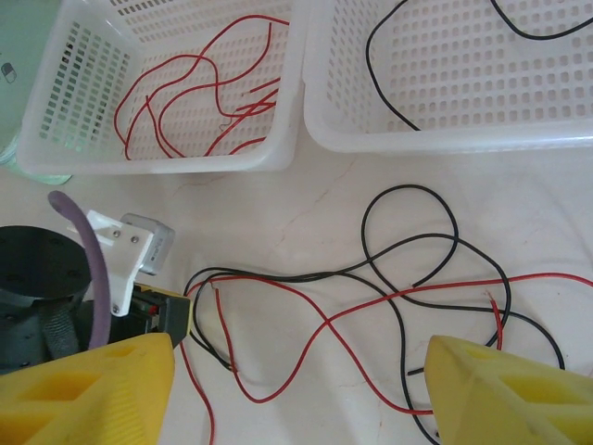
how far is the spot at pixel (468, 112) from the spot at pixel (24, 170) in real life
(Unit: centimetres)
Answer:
46.8
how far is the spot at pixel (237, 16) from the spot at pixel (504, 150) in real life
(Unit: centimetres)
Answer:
34.7
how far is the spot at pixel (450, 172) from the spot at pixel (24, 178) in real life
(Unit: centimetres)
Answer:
62.9
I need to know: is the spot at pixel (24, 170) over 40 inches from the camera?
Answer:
nope
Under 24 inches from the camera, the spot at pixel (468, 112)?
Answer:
yep
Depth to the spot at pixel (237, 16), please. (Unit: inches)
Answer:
17.7
